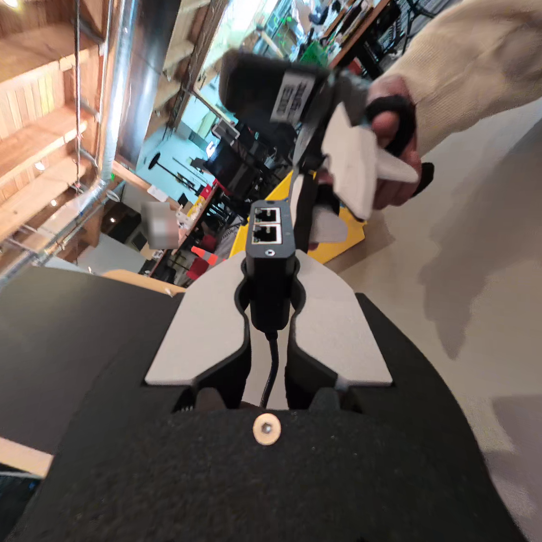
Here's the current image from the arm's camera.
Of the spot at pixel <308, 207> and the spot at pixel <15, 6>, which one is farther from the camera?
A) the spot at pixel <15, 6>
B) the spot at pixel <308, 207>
A
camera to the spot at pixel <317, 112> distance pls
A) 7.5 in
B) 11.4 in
A
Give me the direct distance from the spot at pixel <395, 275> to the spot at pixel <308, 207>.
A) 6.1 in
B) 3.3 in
A
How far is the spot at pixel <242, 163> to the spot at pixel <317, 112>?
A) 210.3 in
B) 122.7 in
B
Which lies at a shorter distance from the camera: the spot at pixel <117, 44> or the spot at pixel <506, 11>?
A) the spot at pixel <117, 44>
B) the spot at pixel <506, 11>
B
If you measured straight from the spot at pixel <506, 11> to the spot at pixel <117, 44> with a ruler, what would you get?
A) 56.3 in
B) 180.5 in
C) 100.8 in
B
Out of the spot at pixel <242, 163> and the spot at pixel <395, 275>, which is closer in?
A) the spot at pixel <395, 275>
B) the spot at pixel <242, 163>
A
